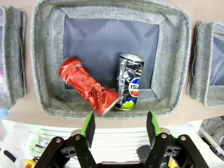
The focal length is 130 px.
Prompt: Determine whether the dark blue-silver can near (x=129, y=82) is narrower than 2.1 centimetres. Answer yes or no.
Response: No

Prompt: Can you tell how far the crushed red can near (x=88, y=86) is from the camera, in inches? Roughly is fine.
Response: 9 inches

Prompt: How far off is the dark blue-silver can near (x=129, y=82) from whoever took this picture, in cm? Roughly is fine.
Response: 25 centimetres

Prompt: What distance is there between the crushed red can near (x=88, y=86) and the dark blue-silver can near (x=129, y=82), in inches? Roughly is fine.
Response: 3 inches

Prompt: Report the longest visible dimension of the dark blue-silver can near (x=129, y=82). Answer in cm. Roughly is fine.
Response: 11 centimetres

